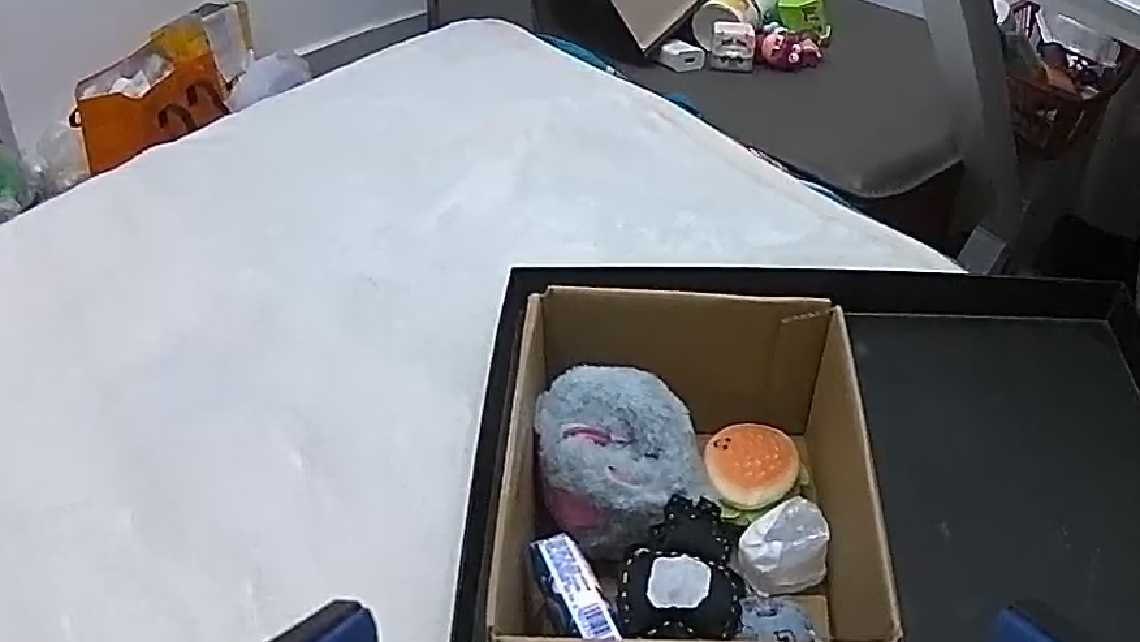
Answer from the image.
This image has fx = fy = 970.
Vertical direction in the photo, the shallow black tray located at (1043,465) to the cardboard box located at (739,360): up.
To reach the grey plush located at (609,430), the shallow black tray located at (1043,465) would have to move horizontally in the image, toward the left.
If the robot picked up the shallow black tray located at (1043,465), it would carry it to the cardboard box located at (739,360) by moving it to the left in the frame.
